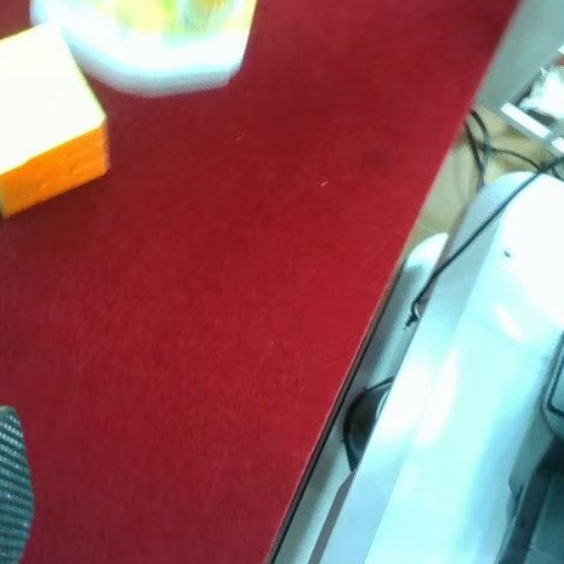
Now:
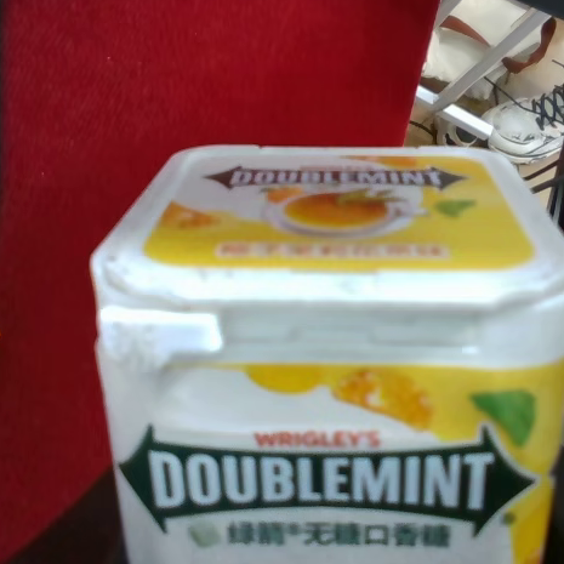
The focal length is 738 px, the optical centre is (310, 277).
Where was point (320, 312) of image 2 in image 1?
out of view
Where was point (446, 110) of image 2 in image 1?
[555, 145]
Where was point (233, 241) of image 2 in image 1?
out of view
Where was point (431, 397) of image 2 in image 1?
moved
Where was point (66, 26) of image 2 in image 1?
out of view
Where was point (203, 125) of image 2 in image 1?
[299, 38]
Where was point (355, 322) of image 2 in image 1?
out of view
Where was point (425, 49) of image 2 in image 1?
[512, 4]
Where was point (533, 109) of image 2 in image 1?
out of view
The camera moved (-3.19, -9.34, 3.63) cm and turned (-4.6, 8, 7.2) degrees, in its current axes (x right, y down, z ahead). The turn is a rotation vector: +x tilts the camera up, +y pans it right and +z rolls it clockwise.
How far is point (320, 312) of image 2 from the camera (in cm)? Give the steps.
Same point in image 1: out of view, so can't triangulate
Depth by eye ≈ 6.5 cm
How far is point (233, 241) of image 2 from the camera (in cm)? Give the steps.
Same point in image 1: out of view, so can't triangulate
Depth by eye ≈ 7.3 cm
